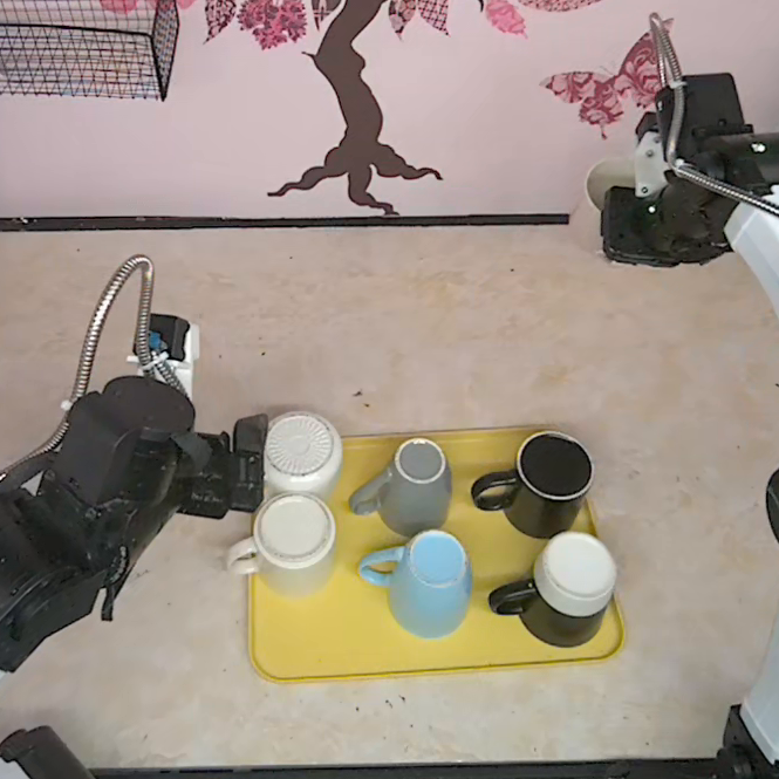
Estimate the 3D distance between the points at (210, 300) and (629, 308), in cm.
56.2
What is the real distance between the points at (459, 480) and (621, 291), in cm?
41.9
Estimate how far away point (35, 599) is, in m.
0.446
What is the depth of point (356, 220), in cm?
124.6
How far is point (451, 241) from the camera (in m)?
1.227
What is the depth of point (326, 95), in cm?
114.4
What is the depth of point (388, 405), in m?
1.034
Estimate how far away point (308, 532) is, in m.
0.853
